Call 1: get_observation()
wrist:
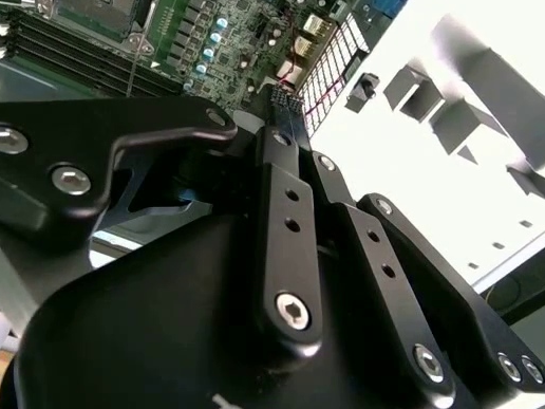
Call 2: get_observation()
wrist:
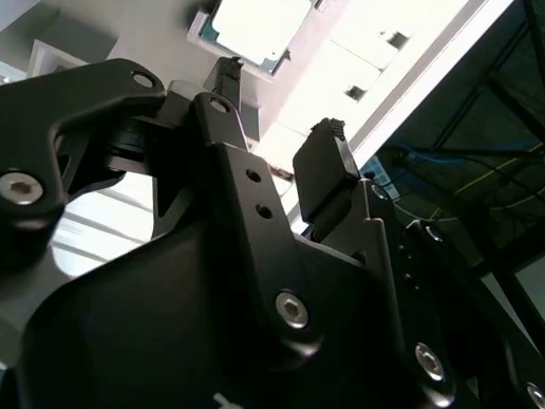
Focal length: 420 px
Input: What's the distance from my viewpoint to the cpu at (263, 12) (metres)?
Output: 0.214 m
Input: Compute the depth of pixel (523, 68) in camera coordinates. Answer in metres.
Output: 1.144 m
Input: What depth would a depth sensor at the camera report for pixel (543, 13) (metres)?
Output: 1.062 m
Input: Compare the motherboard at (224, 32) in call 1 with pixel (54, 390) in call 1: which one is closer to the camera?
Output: pixel (54, 390) in call 1
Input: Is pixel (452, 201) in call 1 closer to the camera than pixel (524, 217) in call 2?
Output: yes
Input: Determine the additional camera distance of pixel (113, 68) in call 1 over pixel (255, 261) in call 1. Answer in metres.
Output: 0.259 m
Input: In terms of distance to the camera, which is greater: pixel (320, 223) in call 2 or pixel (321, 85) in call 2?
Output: pixel (321, 85) in call 2
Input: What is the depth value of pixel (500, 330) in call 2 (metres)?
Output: 0.103 m
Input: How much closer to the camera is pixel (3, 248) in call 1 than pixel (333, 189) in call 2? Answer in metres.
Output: 0.070 m
